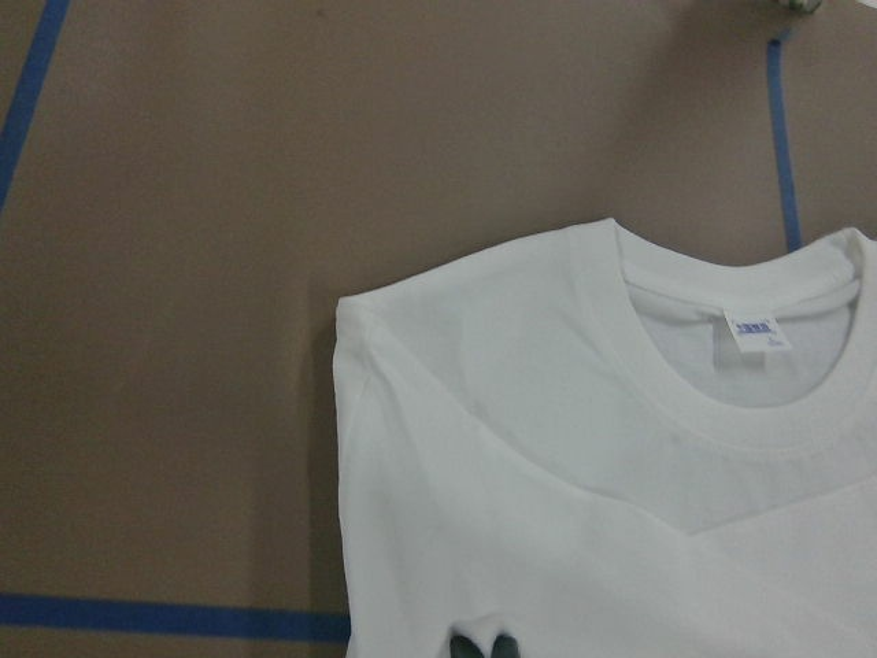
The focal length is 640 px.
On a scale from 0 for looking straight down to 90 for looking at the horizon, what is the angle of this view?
22 deg.
